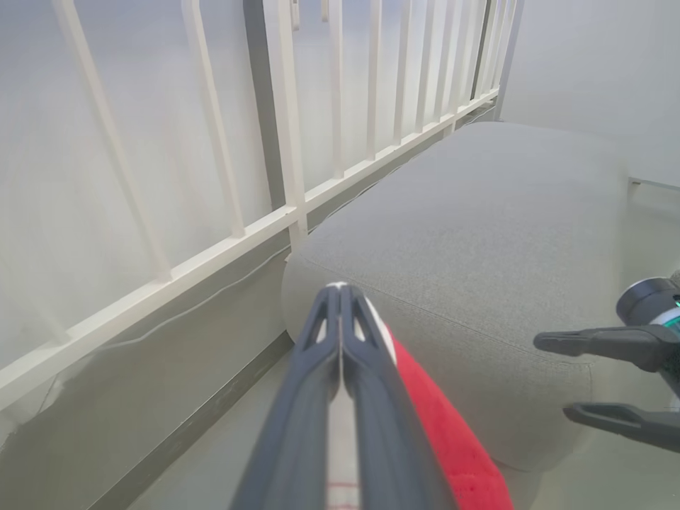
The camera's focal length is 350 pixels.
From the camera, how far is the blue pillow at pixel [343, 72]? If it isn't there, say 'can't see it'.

can't see it

Of the two, the grey seat at pixel [480, 233] and point [396, 125], which is closest to the camera? If it isn't there, say 'can't see it'.

The grey seat at pixel [480, 233]

Tell me if point [293, 292] is farther away than point [514, 91]. Write 1 for yes and 0 for no.

0

What is the direct line distance between point [666, 73] and point [655, 159]?

0.37 m

